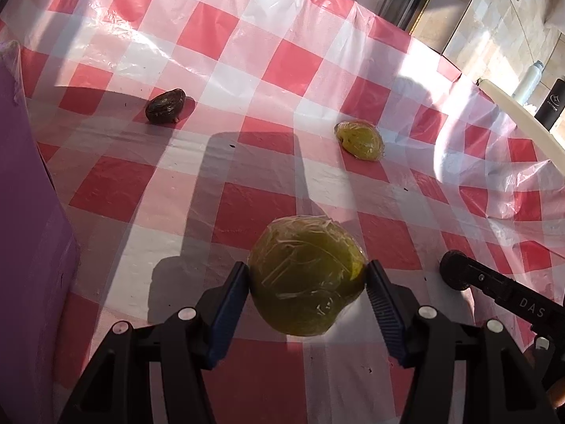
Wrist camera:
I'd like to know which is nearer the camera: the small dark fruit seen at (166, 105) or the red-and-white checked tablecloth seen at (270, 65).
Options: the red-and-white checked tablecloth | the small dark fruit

the small dark fruit

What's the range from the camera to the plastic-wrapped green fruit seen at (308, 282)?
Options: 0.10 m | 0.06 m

0.10 m

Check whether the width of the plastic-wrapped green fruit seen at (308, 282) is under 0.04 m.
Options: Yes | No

No

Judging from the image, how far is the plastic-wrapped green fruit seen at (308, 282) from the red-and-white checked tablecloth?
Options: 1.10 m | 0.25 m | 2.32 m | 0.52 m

0.25 m

